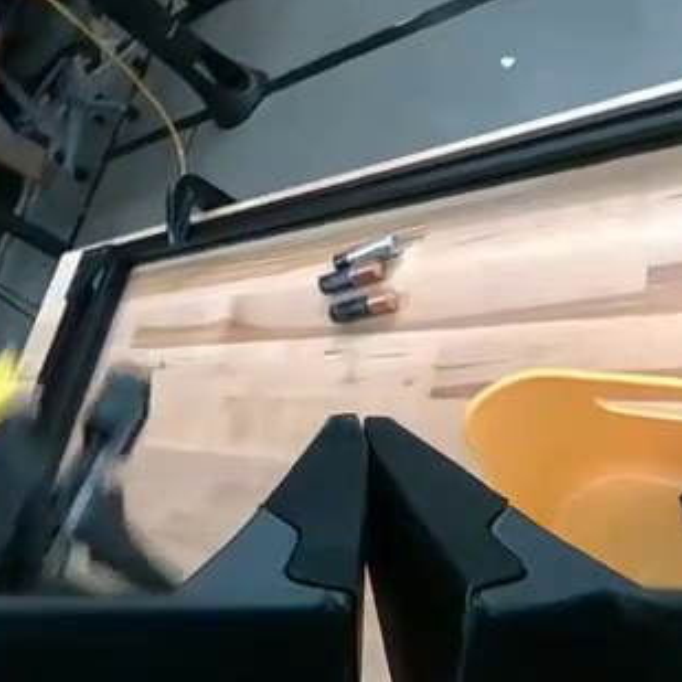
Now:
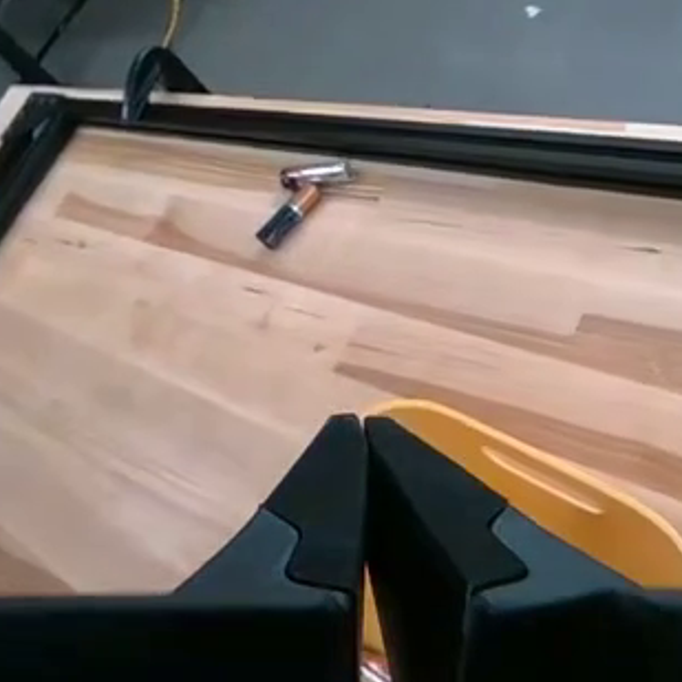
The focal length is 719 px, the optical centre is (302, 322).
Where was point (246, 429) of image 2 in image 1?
hidden
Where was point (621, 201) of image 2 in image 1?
[649, 160]
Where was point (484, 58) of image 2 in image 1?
[477, 115]
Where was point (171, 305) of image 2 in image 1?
[259, 391]
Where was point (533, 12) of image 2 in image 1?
[509, 61]
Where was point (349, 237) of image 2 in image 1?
[407, 276]
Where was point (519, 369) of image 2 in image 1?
[607, 337]
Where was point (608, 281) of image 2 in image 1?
[662, 232]
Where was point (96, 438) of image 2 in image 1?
[223, 533]
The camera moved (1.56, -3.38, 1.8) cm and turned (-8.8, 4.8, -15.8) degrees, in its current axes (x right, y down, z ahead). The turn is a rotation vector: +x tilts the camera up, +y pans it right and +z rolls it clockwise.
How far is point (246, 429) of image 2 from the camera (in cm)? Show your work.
In image 1: hidden, so can't triangulate
Depth: about 41.7 cm
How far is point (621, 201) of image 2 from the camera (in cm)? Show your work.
In image 1: (649, 160)
Lens distortion: small
Corrected for the turn = (649, 160) rotated by (8.8, -4.8, 15.8) degrees = (634, 144)
Shift in y = 144 - 201 = -57 px
Pixels from centre = 144 - 322 = -178 px
Depth = (focal length * move down - pixels from centre * move ahead) / shift = (719 * (-3.38) - (-178) * 1.8) / (-57) = (-2430.22 - (-320.4)) / (-57) = -2109.82 / (-57) = 37.0 cm
